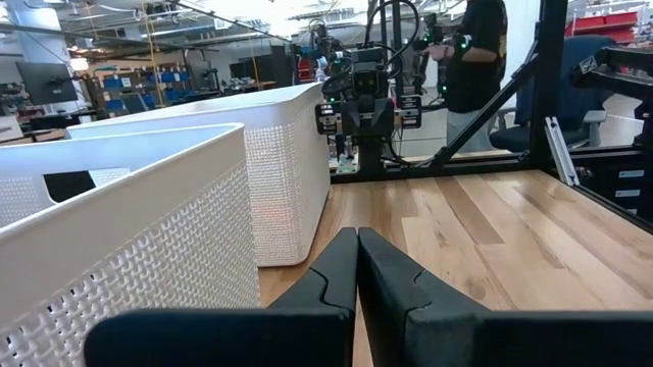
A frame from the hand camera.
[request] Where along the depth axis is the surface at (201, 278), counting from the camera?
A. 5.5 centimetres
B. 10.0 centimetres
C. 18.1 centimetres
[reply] C.
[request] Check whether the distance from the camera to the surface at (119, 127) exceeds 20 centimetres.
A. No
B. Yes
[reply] B.
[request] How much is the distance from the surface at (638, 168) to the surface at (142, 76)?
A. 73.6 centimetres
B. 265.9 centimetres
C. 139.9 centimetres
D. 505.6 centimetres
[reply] D.
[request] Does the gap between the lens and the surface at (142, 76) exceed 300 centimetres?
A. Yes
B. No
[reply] A.
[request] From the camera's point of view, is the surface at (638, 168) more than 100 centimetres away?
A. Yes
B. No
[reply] B.
